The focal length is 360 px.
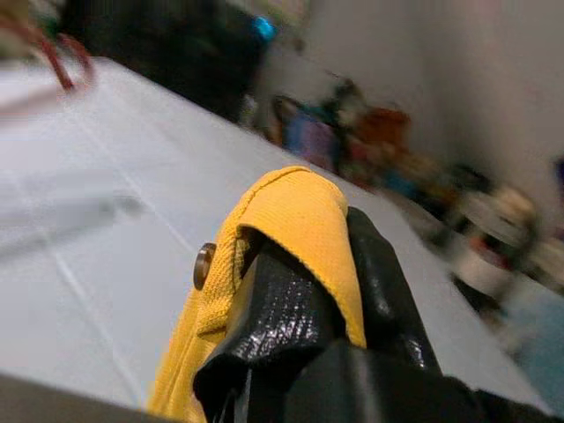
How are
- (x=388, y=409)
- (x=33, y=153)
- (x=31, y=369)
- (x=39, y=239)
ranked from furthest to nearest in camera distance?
(x=33, y=153), (x=39, y=239), (x=31, y=369), (x=388, y=409)

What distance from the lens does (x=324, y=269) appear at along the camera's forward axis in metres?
0.061

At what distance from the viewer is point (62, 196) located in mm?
315

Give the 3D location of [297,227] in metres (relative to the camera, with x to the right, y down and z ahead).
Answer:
(0.003, 0.004, 0.066)

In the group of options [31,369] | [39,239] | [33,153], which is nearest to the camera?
[31,369]

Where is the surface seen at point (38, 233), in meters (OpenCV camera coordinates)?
(-0.179, 0.021, 0.265)

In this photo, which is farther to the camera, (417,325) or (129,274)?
(129,274)

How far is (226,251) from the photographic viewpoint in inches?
2.95

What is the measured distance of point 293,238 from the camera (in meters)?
0.064

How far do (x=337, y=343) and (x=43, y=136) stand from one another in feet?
1.457

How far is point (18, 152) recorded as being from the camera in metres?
0.349

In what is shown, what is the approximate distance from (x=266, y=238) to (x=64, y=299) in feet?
0.688

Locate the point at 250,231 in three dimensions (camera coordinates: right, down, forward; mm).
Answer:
(-6, 5, 73)

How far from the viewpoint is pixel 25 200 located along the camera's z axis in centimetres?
29.2

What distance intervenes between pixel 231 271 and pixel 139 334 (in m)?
0.181

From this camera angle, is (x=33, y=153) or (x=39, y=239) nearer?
(x=39, y=239)

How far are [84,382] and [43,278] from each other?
8.3 cm

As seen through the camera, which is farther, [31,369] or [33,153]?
[33,153]

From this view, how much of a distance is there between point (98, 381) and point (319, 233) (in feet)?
0.598

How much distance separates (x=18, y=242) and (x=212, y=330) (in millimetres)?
246

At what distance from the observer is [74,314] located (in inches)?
8.57

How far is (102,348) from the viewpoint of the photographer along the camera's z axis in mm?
205

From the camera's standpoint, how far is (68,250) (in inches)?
10.30
